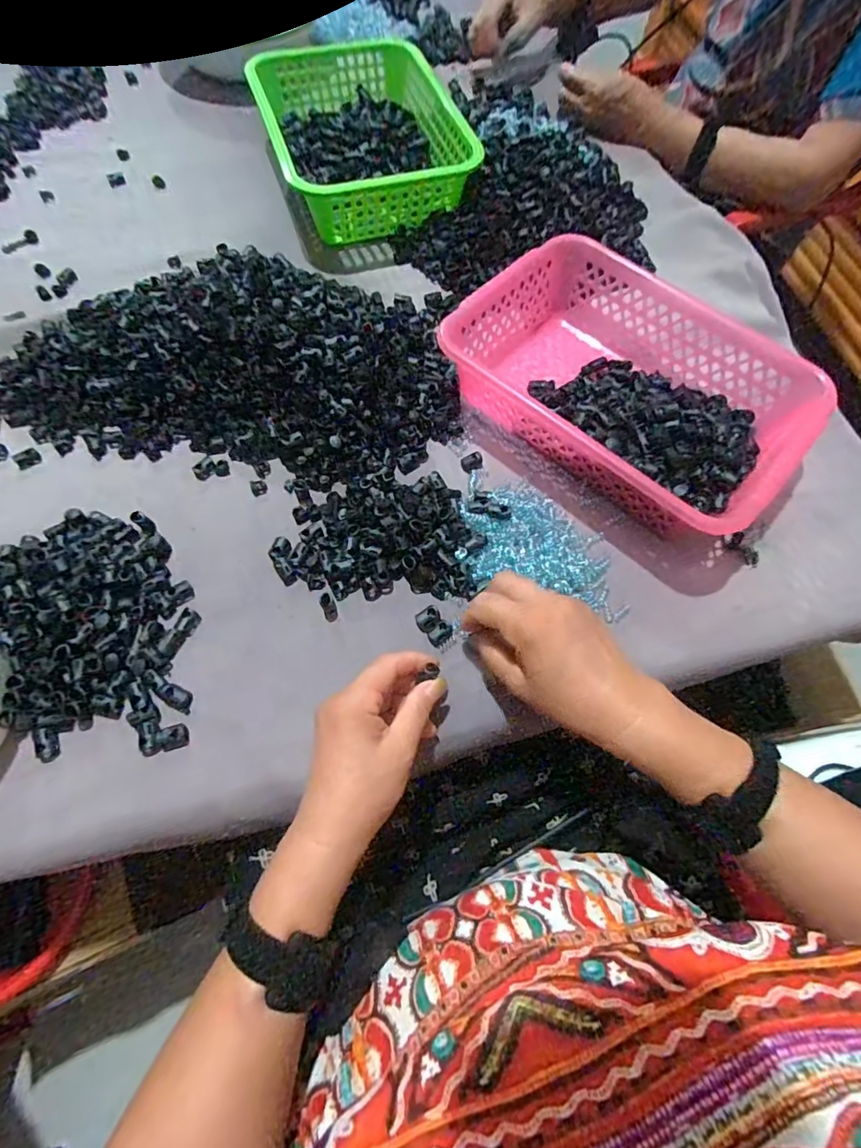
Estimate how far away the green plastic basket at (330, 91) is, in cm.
62.5
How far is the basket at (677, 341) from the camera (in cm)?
47.5
